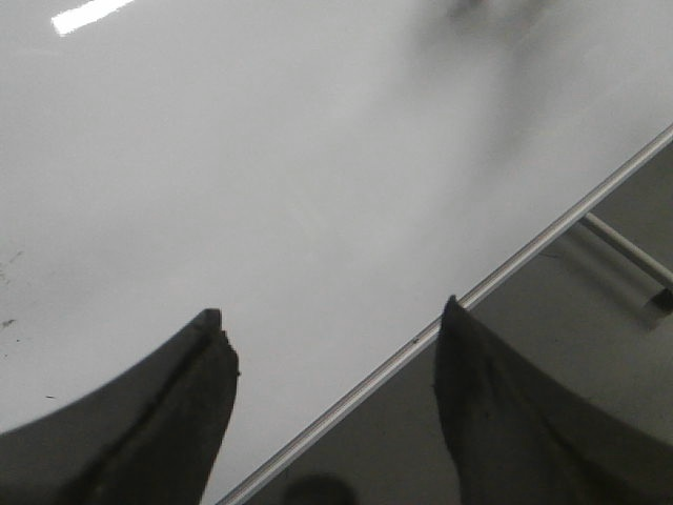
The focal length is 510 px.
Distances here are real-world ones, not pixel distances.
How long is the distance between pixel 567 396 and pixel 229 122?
286mm

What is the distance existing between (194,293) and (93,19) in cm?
17.5

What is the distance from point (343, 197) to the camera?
388mm

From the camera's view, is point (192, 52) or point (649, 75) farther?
point (649, 75)

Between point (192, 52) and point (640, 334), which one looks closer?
point (192, 52)

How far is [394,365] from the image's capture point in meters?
0.46

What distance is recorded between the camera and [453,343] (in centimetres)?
11.1

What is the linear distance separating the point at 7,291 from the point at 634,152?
566mm

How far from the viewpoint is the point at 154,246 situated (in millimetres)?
329

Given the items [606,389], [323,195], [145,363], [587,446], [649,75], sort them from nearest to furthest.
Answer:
[587,446] → [145,363] → [323,195] → [649,75] → [606,389]

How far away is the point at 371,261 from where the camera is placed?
1.370ft

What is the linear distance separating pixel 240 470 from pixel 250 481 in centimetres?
1.4

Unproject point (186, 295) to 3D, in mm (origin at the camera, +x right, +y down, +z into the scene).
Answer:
(-102, 44, 349)

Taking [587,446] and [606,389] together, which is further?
[606,389]

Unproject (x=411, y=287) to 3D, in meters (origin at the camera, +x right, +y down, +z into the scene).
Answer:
(0.064, 0.051, 0.446)

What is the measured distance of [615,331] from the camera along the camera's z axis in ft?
3.80

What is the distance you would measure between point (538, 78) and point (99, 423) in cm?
45.2

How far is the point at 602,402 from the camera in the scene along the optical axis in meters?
1.08

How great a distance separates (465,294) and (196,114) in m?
0.29

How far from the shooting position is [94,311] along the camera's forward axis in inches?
12.65

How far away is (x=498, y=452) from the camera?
0.09 m

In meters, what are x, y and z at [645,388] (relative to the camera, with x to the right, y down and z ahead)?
(0.644, 0.334, 1.088)

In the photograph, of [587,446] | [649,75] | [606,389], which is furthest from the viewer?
[606,389]
